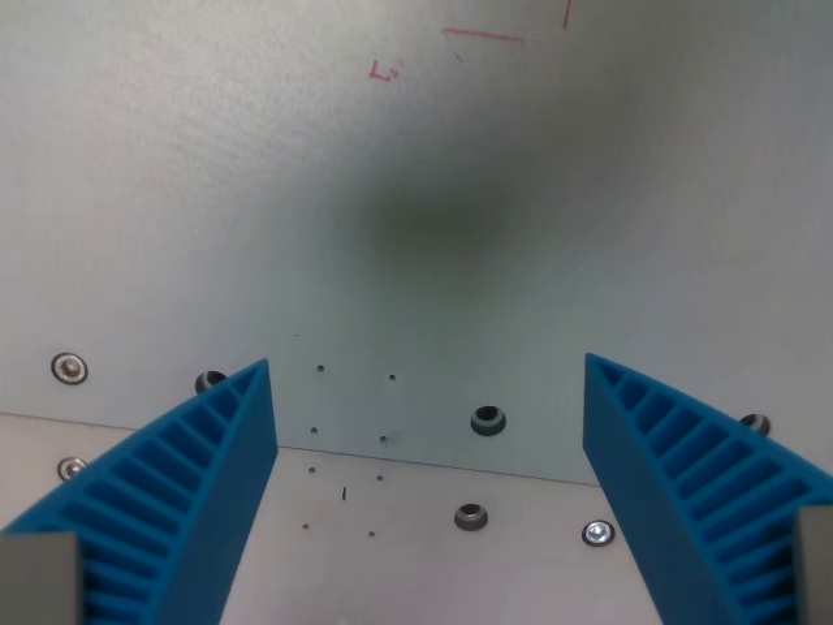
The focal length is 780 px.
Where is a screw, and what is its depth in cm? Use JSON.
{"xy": [69, 369], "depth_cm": 40.1}
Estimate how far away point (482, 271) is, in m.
0.378
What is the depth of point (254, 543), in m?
0.440
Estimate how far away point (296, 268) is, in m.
0.378
